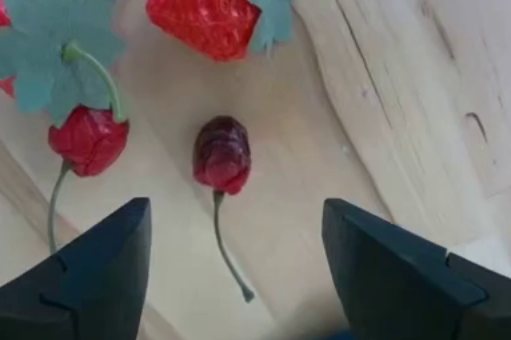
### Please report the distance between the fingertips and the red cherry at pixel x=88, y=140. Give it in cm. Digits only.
5.2

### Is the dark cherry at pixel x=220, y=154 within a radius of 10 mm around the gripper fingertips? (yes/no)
No.

